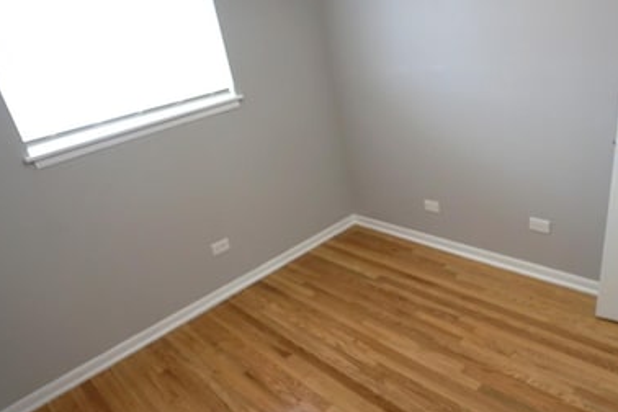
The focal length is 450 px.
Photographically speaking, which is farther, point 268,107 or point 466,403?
point 268,107

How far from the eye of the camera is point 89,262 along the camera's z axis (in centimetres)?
257

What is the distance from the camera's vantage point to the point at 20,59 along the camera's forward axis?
233 cm

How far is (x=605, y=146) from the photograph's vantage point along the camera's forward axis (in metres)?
2.08

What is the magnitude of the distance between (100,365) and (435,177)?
90.7 inches

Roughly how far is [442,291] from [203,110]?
5.89ft

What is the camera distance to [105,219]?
8.49ft

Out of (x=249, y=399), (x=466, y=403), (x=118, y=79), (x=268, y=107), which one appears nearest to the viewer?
(x=466, y=403)

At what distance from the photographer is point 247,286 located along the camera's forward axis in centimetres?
316

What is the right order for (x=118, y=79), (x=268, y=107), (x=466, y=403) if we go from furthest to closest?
1. (x=268, y=107)
2. (x=118, y=79)
3. (x=466, y=403)

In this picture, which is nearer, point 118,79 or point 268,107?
point 118,79

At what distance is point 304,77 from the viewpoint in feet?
10.7

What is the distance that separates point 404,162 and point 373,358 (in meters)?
1.45

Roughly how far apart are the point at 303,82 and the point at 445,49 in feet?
3.46

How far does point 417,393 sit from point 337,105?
2.20 meters

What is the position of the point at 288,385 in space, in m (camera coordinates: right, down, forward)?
(-0.09, 0.90, 2.24)

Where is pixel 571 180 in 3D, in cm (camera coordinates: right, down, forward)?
(142, -14, 227)

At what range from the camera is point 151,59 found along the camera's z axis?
8.89 ft

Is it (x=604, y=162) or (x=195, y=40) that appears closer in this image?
(x=604, y=162)

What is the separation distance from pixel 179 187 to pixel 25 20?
1025mm

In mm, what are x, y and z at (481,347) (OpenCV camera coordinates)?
(885, 723, 2157)

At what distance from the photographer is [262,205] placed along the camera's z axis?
3201mm

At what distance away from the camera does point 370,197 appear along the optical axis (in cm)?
357
